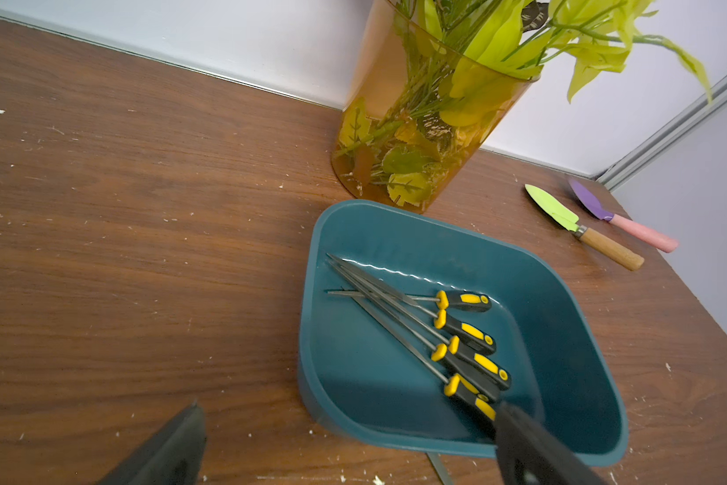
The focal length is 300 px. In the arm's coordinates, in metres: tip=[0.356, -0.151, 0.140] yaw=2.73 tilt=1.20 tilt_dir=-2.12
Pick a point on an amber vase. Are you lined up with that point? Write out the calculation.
Amber vase: pixel (429, 102)
Where the gripper would land if lowered vertically: (276, 461)
Error right in the picture ≈ 0.077 m
Error up in the picture ≈ 0.240 m
Picture right, in the arm's axes = (cos(yaw), sin(yaw)) = (cos(2.73), sin(2.73)) = (-0.916, 0.400)
Picture up, in the arm's axes = (-sin(yaw), cos(yaw)) = (-0.400, -0.916)
Move = error right × picture right + error up × picture up = 0.077 × (-0.916, 0.400) + 0.240 × (-0.400, -0.916) = (-0.167, -0.189) m
Goal = tip + move = (0.356, -0.151) + (-0.167, -0.189) = (0.189, -0.340) m
Distance to move = √((-0.167)² + (-0.189)²) = 0.252 m
Lined up (within 0.02 m)? 0.252 ≥ 0.02, so no
